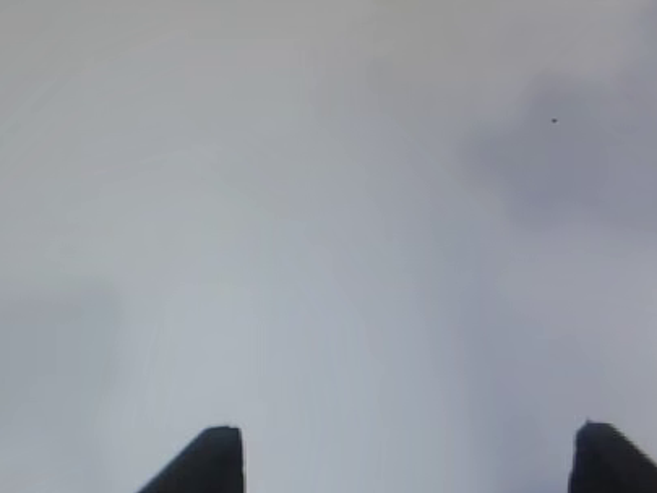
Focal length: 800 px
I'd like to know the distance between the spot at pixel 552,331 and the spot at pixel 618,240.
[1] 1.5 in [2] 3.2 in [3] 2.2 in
[3] 2.2 in
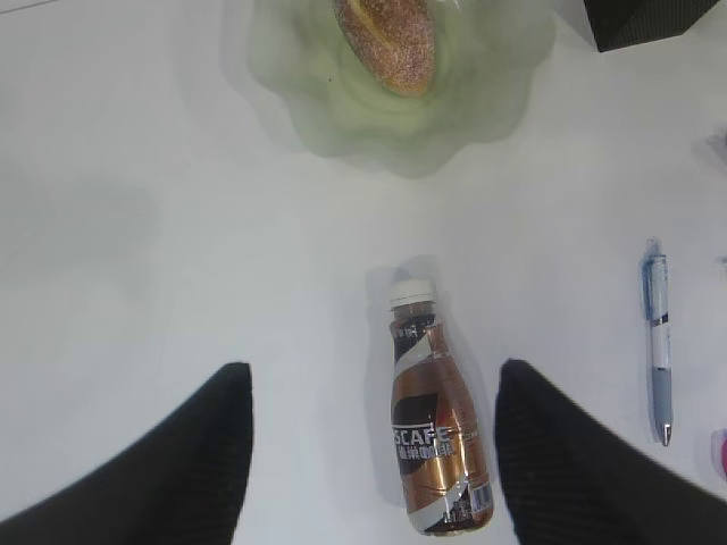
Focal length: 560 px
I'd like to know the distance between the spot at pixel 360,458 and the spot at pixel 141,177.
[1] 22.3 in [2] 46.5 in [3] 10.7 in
[3] 10.7 in
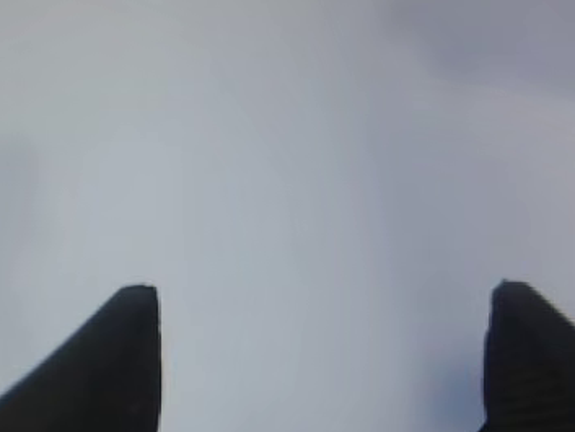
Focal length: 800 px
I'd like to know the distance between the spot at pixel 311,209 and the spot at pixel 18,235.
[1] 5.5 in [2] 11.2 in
[1] 5.5 in
